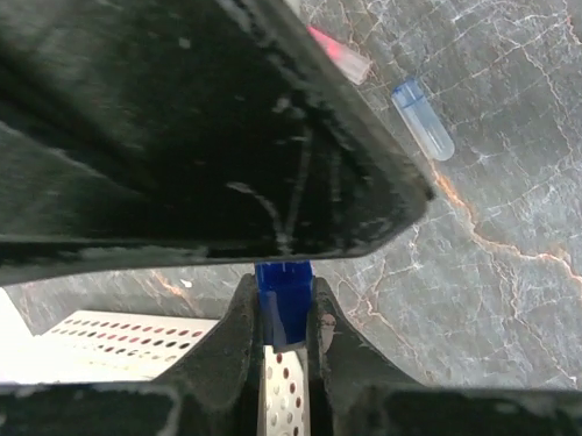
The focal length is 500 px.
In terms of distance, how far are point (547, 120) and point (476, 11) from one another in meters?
0.06

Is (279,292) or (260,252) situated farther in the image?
(279,292)

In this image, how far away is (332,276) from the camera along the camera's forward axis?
1.097ft

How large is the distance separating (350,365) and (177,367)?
2.8 centimetres

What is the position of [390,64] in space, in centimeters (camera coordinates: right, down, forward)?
(4.9, -7.6, 24.9)

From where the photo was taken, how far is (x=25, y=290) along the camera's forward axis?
1.885ft

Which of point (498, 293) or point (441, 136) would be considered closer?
point (441, 136)

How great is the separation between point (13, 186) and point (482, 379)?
319 millimetres

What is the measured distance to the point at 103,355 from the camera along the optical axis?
0.41 metres

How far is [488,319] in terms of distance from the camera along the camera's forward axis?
291mm

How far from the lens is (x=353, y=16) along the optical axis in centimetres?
24.7

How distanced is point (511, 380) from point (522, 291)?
0.07 meters

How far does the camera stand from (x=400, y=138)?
264 mm

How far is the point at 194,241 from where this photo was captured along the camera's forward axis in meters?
0.07

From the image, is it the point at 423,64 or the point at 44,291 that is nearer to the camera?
the point at 423,64

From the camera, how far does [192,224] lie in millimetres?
64

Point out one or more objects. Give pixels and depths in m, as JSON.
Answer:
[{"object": "blue cap", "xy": [285, 295], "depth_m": 0.118}]

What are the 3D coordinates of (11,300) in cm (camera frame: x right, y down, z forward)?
(-34.0, 10.0, 60.8)
